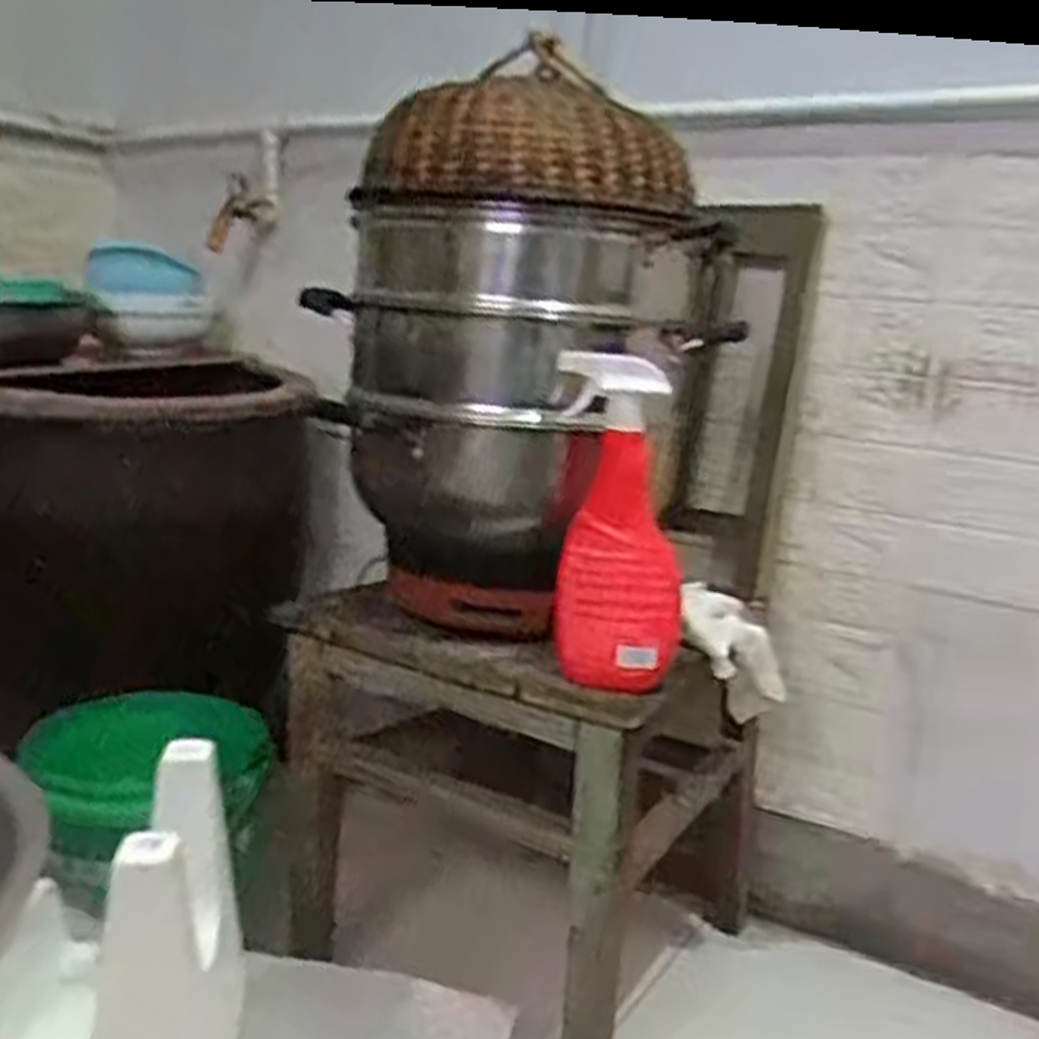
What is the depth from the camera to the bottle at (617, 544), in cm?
89.9
